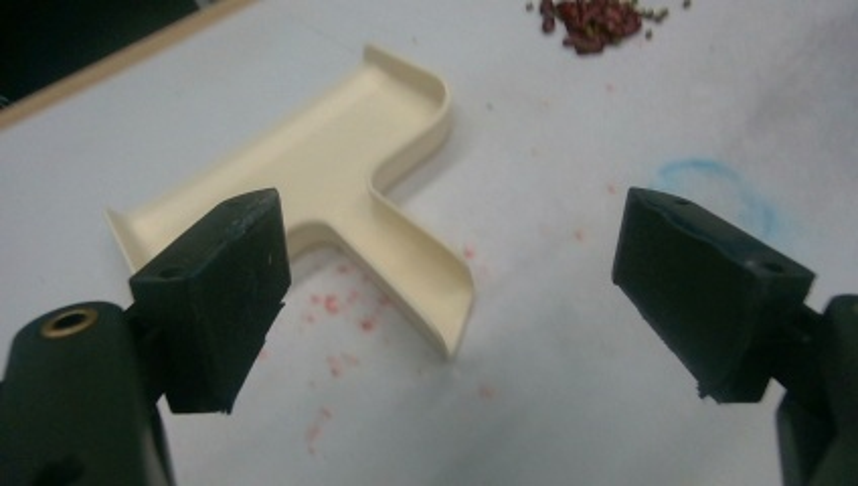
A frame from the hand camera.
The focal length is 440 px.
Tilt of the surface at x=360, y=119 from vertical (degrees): 90 degrees
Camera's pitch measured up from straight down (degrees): 38 degrees
